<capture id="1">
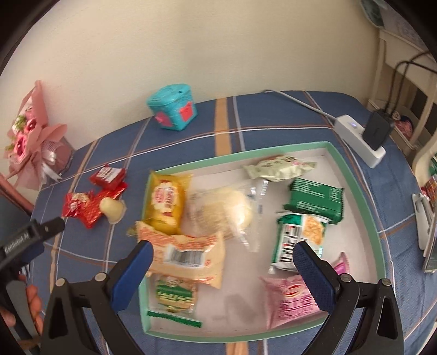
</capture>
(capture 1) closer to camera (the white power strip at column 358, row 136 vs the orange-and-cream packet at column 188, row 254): The orange-and-cream packet.
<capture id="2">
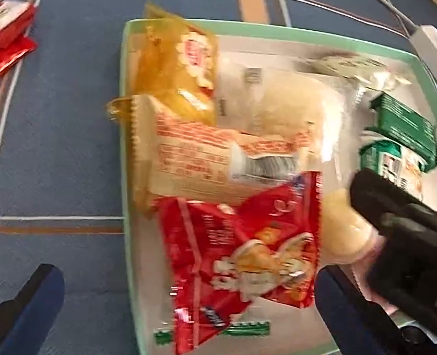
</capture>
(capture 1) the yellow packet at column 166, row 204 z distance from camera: 7.5 in.
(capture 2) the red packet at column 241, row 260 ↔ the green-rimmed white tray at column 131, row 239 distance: 2.8 in.
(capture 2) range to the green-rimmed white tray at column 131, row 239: 6.5 in.
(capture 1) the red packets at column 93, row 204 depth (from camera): 10.2 in.
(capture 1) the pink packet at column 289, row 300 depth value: 4.9 in.
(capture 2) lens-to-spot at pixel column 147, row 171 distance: 6.1 in.
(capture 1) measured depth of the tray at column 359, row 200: 6.8 in.
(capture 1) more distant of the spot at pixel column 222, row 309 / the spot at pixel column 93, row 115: The spot at pixel column 93, row 115.
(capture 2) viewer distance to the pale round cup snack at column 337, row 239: 7.0 in.
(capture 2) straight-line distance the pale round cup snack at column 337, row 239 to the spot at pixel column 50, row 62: 9.4 in.
